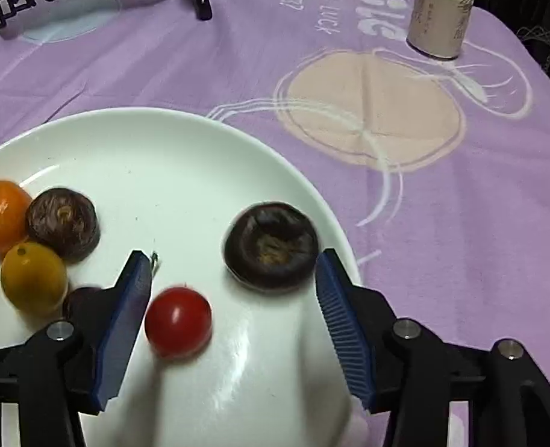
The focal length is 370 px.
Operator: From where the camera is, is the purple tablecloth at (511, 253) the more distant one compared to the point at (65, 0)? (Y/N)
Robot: N.
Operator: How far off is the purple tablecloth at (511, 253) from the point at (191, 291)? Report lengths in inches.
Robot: Approximately 7.6 in.
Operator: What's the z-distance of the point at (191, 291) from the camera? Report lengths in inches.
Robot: Approximately 6.2 in.
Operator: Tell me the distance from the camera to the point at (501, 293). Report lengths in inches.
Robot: Approximately 7.4 in.
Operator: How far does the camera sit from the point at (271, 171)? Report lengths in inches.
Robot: Approximately 7.9 in.
